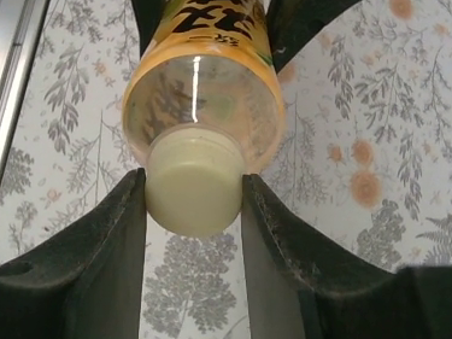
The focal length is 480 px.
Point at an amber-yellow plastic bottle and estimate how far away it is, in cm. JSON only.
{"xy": [203, 99], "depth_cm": 15.8}
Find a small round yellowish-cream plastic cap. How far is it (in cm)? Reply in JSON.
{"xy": [194, 167], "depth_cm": 13.5}
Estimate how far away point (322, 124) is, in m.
0.542
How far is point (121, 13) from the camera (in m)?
0.495
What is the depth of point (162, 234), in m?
0.448
